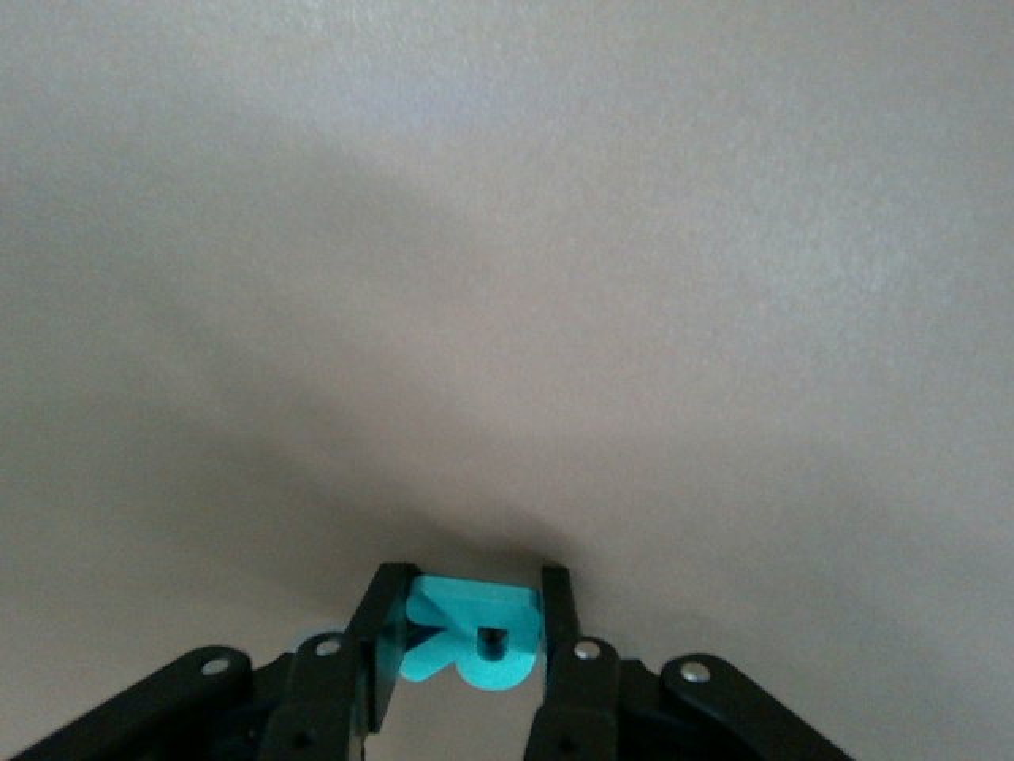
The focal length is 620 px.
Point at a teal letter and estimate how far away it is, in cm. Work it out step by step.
Location: (471, 639)
Edges: (467, 682), (479, 582)
Apparent size = √((479 - 467)² + (682 - 582)²) = 101 px
Actual size ≈ 2.4 cm
Depth = focal length × actual size / apparent size = 620 × 2.4 / 101 = 14.7 cm
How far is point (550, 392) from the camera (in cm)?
14.4
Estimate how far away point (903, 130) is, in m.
0.129
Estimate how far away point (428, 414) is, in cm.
14.6
